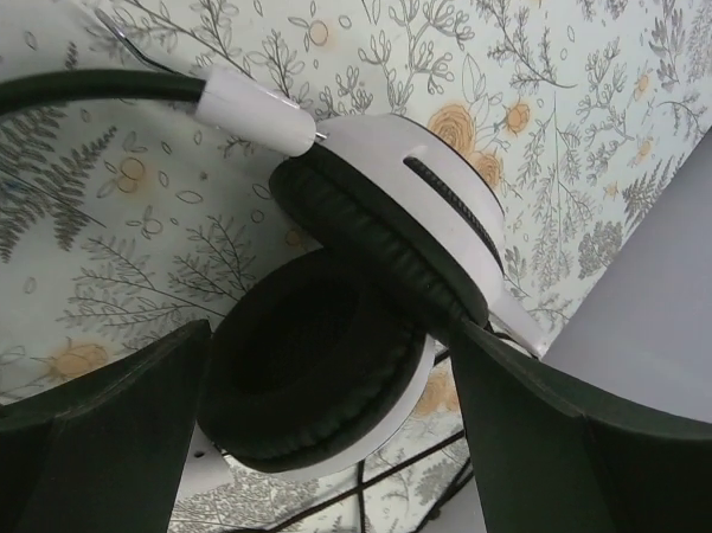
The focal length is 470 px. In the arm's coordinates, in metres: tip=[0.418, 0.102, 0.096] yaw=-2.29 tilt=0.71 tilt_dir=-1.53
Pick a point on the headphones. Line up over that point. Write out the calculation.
Headphones: pixel (305, 391)
Spot straight below the gripper: (237, 252)
Offset right in the picture ≈ -0.009 m (measured parallel to the ground, though from here the point appears right of the landing spot)
Offset up in the picture ≈ -0.020 m
Picture right, in the arm's axes = (cos(yaw), sin(yaw)) = (cos(-2.29), sin(-2.29)) = (-0.659, -0.752)
Picture up, in the arm's axes = (-sin(yaw), cos(yaw)) = (0.752, -0.659)
Move = offset right × picture right + offset up × picture up = -0.009 × (-0.659, -0.752) + (-0.020) × (0.752, -0.659) = (-0.009, 0.020) m
Goal = tip + move = (0.418, 0.102) + (-0.009, 0.020) = (0.409, 0.122) m
Length of the move = √((-0.009)² + 0.020²) = 0.022 m
Lined up before the move (within 0.02 m)? 0.022 ≥ 0.02, so no
